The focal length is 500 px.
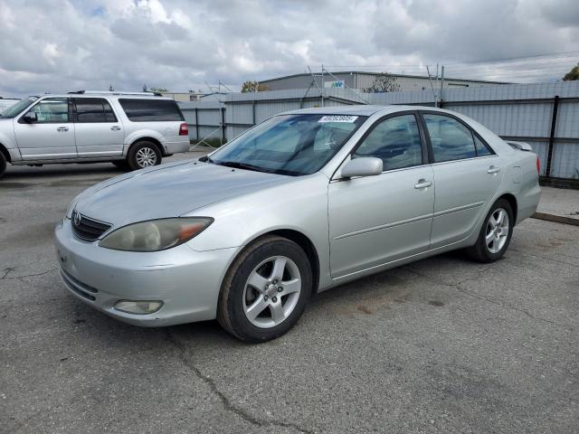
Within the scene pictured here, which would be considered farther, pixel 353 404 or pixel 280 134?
pixel 280 134

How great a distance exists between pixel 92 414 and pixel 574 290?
397cm

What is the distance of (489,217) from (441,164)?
37.0 inches

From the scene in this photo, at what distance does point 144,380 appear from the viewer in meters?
2.86

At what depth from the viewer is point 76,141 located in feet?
36.2

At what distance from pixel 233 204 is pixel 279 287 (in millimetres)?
632

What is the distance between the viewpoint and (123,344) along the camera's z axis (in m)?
3.27

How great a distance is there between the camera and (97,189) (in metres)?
3.81

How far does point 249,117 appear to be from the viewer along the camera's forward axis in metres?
18.7

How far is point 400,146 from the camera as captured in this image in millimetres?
4188

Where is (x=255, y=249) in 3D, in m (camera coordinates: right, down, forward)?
(-0.21, 0.20, 3.10)

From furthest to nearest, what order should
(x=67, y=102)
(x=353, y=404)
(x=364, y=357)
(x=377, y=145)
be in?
(x=67, y=102), (x=377, y=145), (x=364, y=357), (x=353, y=404)

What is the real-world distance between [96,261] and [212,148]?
1734 cm

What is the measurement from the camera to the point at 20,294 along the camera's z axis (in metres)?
4.11

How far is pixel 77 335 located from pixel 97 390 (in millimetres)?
736

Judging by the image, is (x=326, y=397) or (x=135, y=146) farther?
(x=135, y=146)

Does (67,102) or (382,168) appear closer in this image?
(382,168)

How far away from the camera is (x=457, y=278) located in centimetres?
468

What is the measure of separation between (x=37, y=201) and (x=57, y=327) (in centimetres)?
571

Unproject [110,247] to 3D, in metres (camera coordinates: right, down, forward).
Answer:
(-1.07, 0.18, 2.99)

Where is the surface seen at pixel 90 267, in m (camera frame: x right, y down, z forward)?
(-1.20, 0.30, 3.01)

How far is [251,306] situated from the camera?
3174 mm

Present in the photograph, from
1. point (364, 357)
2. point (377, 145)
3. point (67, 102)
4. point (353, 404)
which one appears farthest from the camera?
point (67, 102)
